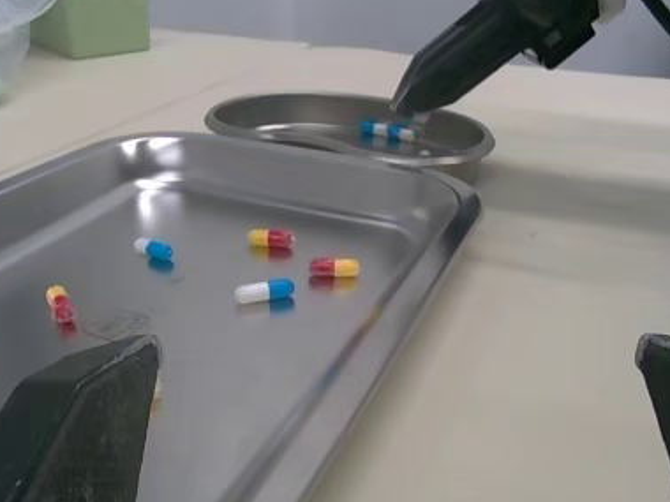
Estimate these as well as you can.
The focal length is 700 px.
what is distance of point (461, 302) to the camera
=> I'd say 0.277 m.
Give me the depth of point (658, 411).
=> The camera is 0.092 m from point (658, 411).
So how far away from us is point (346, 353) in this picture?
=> Point (346, 353) sits about 0.242 m away.
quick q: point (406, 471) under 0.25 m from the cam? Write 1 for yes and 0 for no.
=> 1
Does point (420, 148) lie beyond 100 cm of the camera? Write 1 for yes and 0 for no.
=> 0
